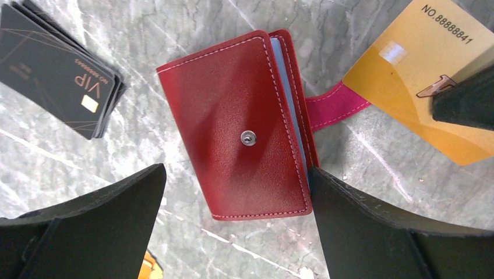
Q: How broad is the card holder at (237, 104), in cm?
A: It's about 7.5 cm across.
